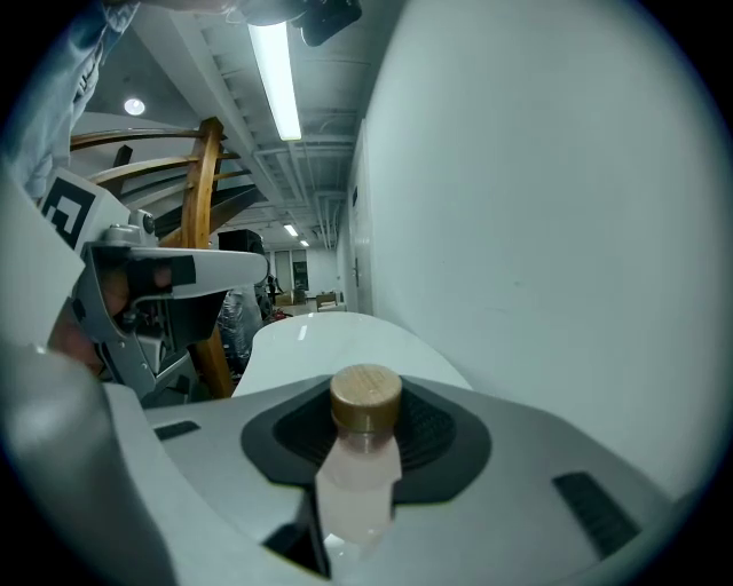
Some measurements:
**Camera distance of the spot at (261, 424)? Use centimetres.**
Around 4.8 centimetres.

